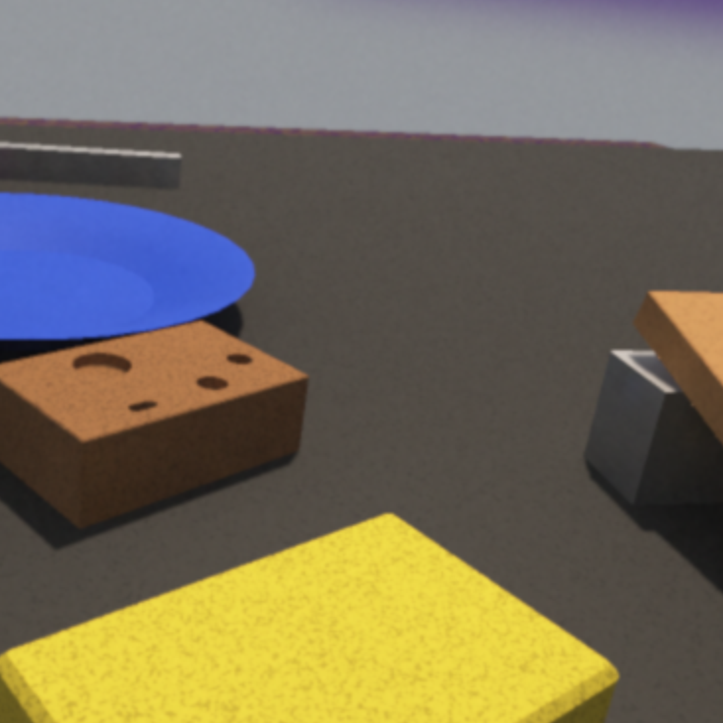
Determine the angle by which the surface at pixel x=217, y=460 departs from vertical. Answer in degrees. 0°
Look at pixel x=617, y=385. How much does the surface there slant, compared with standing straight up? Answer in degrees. 0°
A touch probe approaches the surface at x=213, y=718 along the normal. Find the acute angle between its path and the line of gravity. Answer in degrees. 0°
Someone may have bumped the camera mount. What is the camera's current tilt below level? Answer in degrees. 22°
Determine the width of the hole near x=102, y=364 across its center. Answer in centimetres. 2 centimeters
